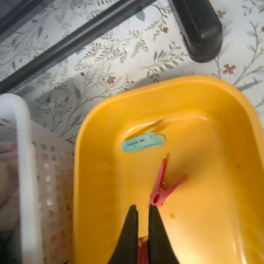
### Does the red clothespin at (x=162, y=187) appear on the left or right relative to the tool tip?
right

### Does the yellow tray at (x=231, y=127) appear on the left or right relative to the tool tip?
right

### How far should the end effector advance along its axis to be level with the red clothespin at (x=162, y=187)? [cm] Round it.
7

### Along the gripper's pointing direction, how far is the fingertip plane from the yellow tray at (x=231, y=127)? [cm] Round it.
7

